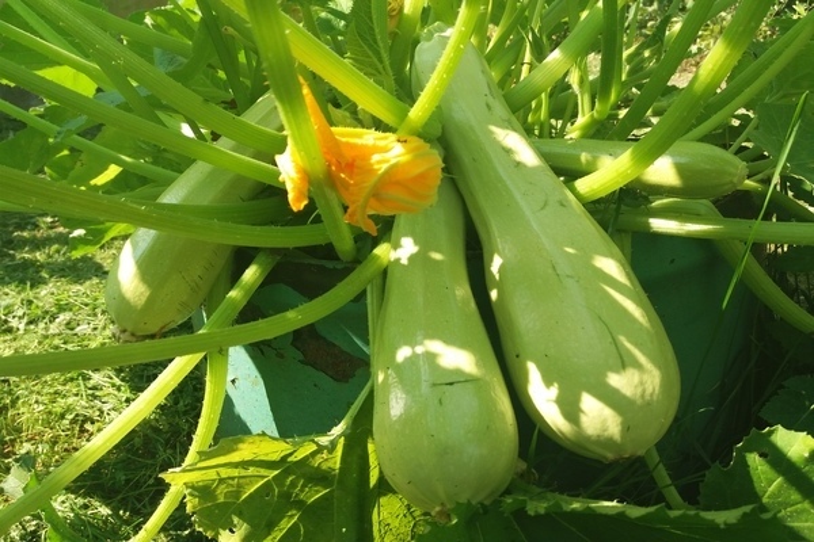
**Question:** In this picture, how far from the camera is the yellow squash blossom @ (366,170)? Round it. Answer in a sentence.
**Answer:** The z-distance from the camera to the yellow squash blossom @ (366,170) is 92 cm.

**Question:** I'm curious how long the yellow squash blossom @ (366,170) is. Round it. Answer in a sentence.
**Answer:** The true length of the yellow squash blossom @ (366,170), not its pixel size, is 10 cm.

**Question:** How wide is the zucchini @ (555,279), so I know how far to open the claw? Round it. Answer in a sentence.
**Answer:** The real-world width of the zucchini @ (555,279) is close to 9 cm.

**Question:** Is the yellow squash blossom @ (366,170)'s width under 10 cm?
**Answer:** yes

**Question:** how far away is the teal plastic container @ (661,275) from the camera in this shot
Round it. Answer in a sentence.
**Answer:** From the lens, the teal plastic container @ (661,275) is about 106 cm away.

